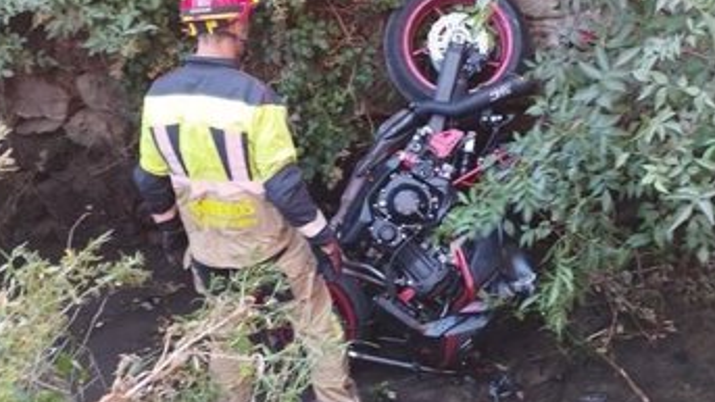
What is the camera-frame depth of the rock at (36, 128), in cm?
578.9
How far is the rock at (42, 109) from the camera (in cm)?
572.7
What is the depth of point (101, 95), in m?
5.727
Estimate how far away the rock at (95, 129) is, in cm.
585.9
